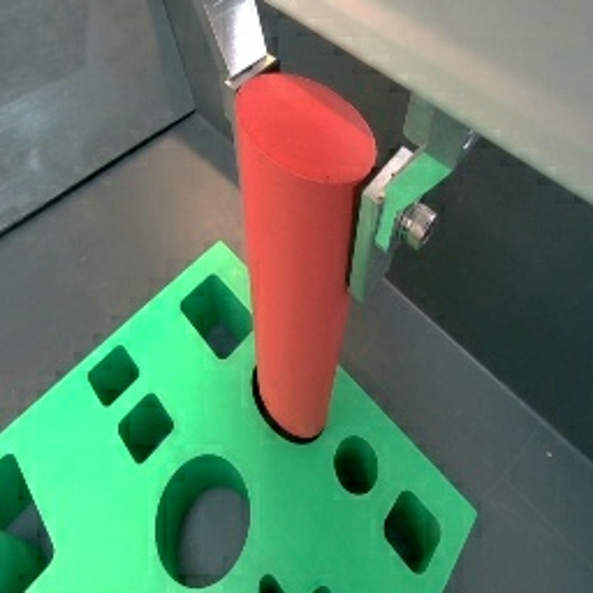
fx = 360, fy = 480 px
Input: Estimate how far from the lens the surface at (x=420, y=28) is.
Output: 69 millimeters
Input: Tell me the distance from the viewpoint to the surface at (x=258, y=520).
Output: 201 millimeters
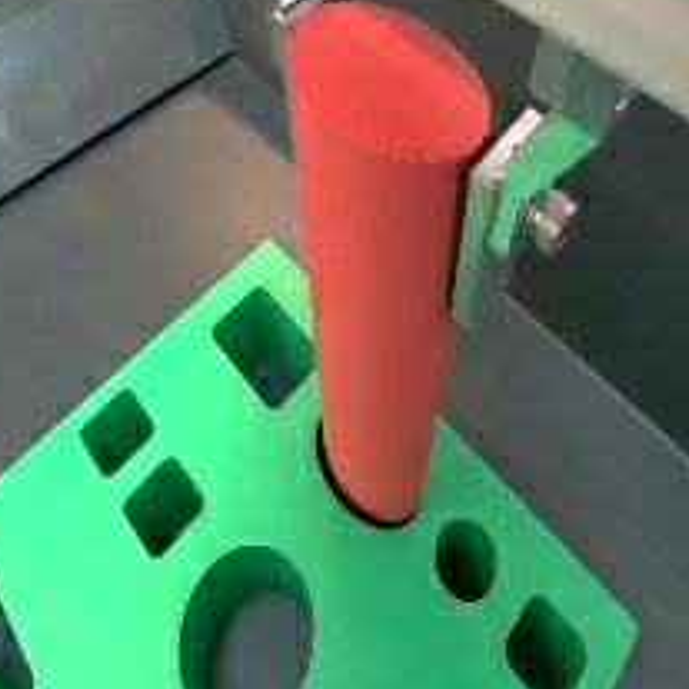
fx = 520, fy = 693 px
Input: Estimate how far from the lens the surface at (x=241, y=214) is.
Output: 378 millimeters
Input: Tell me the distance from the viewpoint to the surface at (x=670, y=284).
Output: 266 millimeters
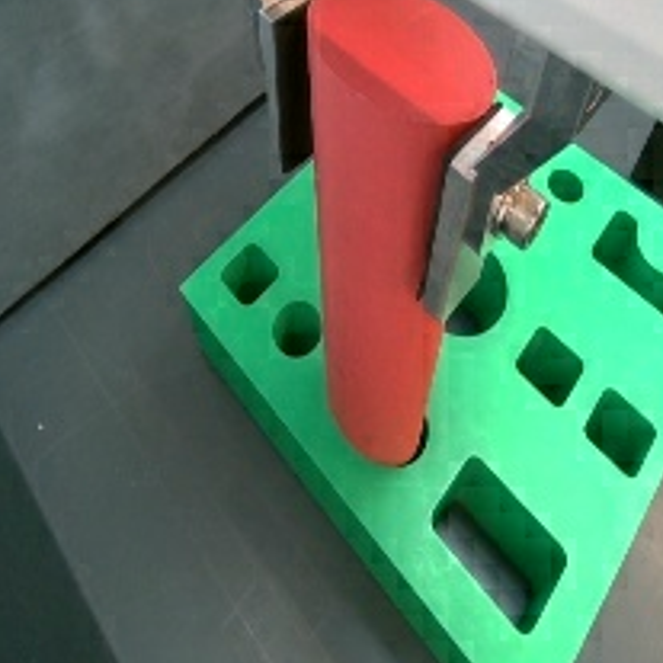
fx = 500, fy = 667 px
Input: Estimate how far from the lens the surface at (x=565, y=286) is.
Output: 273 millimeters
Input: Tell me the distance from the viewpoint to the surface at (x=337, y=440).
Output: 241 millimeters
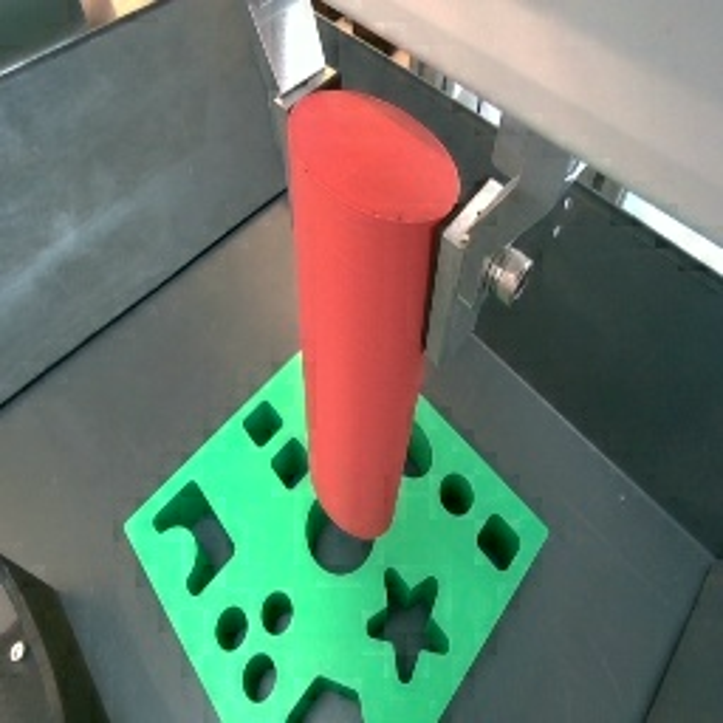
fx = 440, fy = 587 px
Input: Estimate how far from the lens the surface at (x=495, y=52) is.
Output: 73 millimeters
Input: Tell me the distance from the viewpoint to the surface at (x=439, y=266).
Output: 116 millimeters
